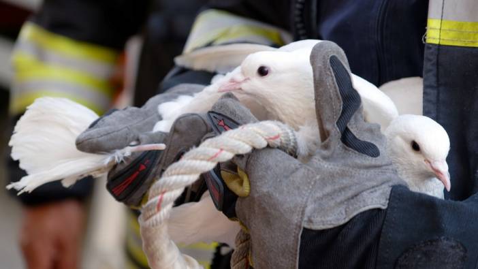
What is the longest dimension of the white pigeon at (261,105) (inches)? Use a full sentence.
The physical length of the white pigeon at (261,105) comes to roughly 11.7 inches.
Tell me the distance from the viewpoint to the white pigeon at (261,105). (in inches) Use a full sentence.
The camera sees the white pigeon at (261,105) at a depth of 31.5 inches.
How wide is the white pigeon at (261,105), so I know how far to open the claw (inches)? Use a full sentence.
To grasp the white pigeon at (261,105), the gripper must open about 4.4 inches.
